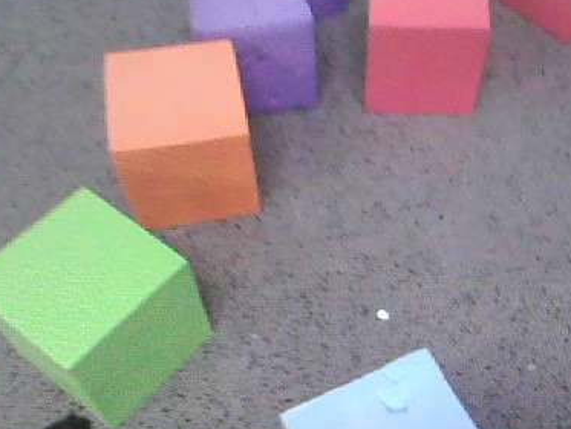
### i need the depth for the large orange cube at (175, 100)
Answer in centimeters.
33.7

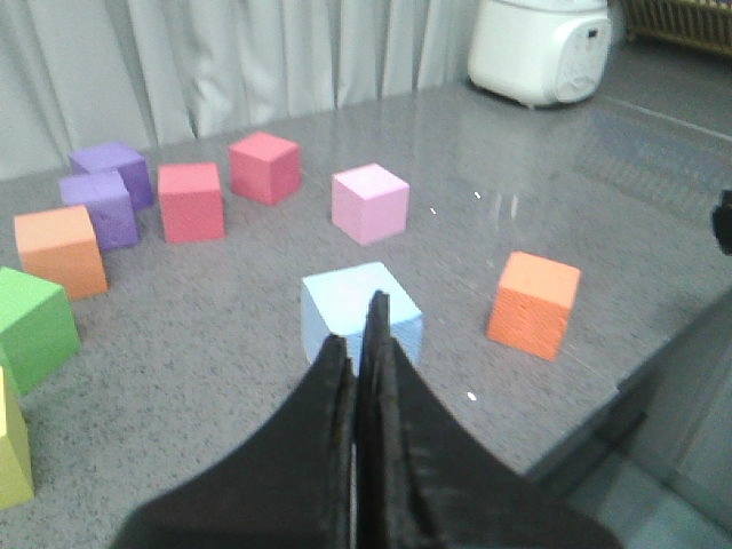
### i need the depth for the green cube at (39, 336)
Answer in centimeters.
42.1

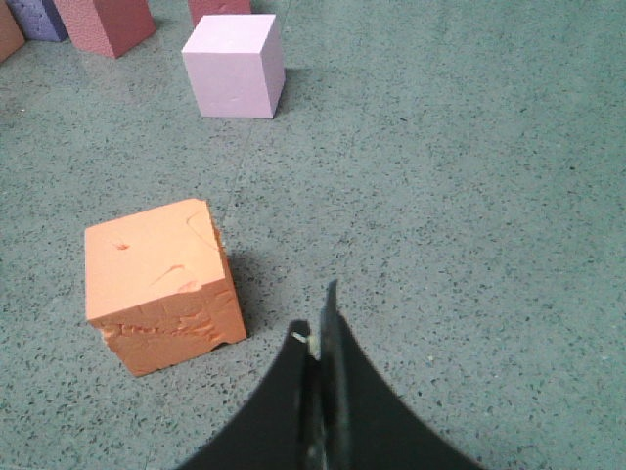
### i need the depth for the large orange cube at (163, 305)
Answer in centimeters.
22.5

